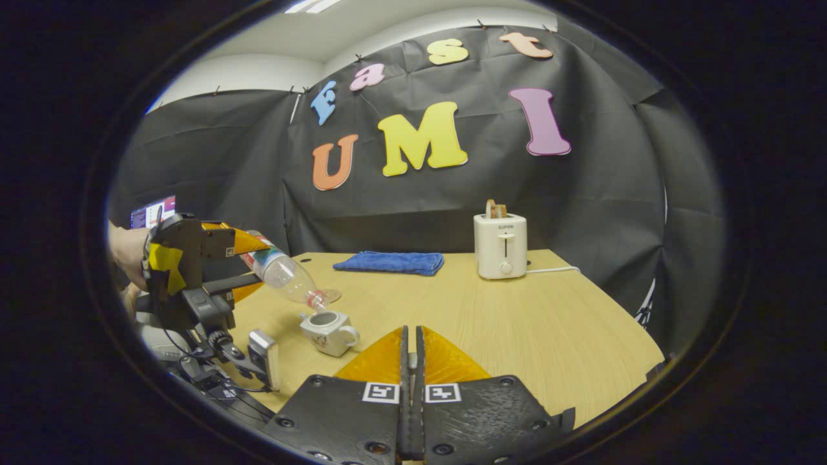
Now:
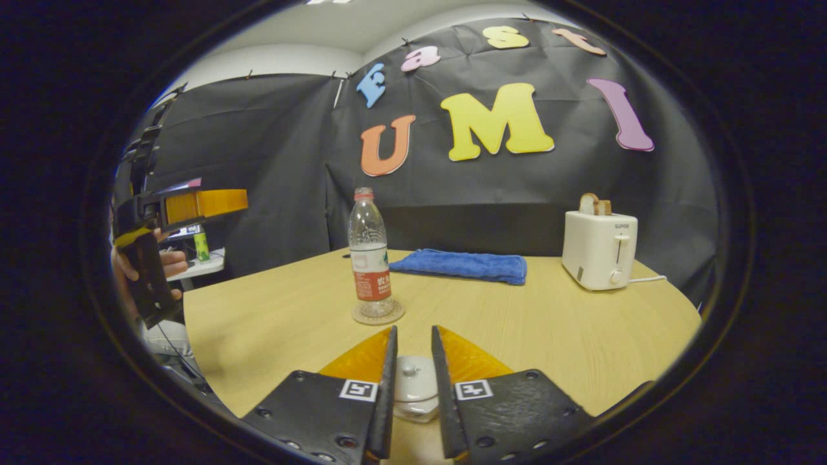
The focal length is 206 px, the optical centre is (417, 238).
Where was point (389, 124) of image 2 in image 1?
[336, 143]
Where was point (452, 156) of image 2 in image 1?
[385, 172]
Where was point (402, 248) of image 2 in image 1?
[347, 251]
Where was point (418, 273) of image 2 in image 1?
[356, 270]
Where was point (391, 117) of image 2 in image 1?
[338, 136]
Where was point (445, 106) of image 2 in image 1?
[381, 127]
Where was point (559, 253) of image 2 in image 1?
[473, 250]
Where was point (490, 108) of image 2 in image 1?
[417, 128]
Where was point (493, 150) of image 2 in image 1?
[418, 166]
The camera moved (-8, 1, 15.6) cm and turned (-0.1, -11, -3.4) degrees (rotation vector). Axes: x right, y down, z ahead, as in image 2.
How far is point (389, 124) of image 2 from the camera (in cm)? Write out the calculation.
Same point in image 1: (336, 143)
Lens distortion: too large to triangulate
Estimated depth: about 80.3 cm
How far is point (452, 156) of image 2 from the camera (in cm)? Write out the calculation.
Same point in image 1: (385, 172)
Lens distortion: too large to triangulate
Estimated depth: about 64.9 cm
